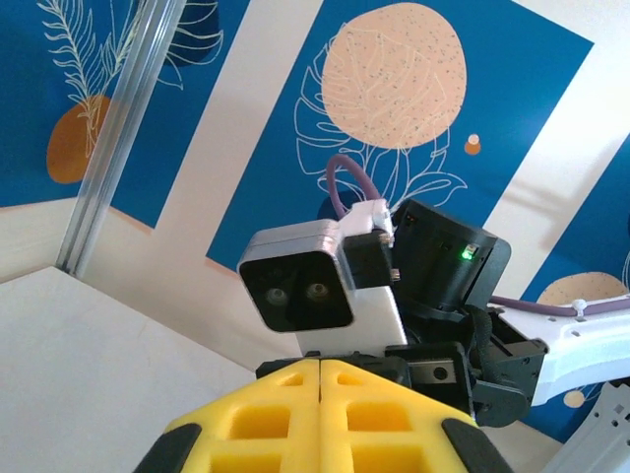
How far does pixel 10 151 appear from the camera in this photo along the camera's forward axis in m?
0.52

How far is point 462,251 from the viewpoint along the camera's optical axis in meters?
0.22

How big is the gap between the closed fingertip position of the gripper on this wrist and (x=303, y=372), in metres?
0.01

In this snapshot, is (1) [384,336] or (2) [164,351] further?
(2) [164,351]

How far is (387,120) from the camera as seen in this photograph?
657 millimetres

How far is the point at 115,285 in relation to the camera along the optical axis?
0.76m

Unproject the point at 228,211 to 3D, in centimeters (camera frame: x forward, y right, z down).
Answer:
(71.4, -16.0, -4.5)

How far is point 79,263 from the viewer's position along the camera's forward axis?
747 millimetres

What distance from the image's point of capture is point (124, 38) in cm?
61.8

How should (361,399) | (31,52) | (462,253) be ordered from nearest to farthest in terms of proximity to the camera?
(361,399)
(462,253)
(31,52)

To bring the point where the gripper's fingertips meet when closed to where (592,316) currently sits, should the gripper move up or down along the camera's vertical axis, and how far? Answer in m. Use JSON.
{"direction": "down", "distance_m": 0.031}

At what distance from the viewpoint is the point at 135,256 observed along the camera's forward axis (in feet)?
2.45

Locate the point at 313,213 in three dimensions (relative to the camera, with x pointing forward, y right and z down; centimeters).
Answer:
(69.8, -0.4, -4.0)

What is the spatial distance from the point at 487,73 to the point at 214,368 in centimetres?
66.6

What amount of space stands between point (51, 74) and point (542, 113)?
739 millimetres

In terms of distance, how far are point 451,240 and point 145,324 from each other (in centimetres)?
60.4

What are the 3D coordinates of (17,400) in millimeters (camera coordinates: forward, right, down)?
(439, -342, 189)

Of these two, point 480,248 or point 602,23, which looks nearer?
point 480,248

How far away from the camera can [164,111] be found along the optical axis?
2.270 ft

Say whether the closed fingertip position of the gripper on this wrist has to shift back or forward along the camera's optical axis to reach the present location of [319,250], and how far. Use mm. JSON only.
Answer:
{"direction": "forward", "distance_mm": 49}

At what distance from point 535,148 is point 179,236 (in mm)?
647

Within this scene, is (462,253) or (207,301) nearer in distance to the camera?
(462,253)

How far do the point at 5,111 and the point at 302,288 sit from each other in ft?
1.76

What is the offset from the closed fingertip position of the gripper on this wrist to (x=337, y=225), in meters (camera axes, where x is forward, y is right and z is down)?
(0.058, 0.007, -0.039)

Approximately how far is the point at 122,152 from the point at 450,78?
1.936 ft

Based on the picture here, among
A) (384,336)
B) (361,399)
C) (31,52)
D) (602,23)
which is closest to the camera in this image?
(361,399)

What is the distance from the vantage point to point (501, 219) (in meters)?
0.67
